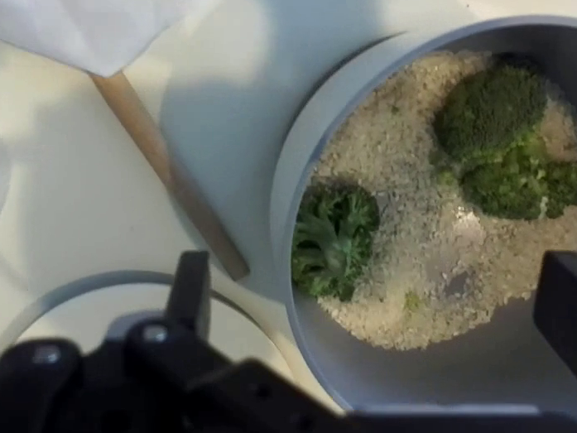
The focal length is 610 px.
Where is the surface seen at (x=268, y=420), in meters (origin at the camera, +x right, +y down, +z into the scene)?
(-0.003, 0.029, 0.085)

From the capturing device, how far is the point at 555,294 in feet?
0.505

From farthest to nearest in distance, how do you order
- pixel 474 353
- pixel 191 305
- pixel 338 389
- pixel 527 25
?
pixel 474 353 → pixel 338 389 → pixel 527 25 → pixel 191 305

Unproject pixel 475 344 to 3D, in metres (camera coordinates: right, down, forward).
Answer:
(0.114, 0.079, 0.381)

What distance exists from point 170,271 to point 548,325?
0.261 metres

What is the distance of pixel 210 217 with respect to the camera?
36.7 cm

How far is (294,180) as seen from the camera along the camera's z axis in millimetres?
264

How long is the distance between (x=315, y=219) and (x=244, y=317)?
87 millimetres

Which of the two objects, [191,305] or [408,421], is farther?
[191,305]

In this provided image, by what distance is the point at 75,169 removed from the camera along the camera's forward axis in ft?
1.160

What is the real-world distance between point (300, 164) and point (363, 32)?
0.125 meters

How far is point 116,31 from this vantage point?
1.090 ft

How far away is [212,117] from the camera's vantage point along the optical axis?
35.5 cm

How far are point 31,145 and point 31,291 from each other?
9.2 cm

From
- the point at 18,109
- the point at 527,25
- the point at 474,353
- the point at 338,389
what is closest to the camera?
the point at 527,25

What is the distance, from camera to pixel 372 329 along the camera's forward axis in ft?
1.225

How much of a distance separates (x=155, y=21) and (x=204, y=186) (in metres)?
0.099

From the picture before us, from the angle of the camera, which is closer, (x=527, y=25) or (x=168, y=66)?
(x=527, y=25)

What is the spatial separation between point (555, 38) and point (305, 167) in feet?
0.428

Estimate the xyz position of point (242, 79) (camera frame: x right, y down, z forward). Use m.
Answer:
(-0.027, -0.080, 0.351)

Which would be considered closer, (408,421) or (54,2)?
(408,421)

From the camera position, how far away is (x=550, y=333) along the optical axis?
0.516 feet

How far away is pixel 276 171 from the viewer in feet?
1.112
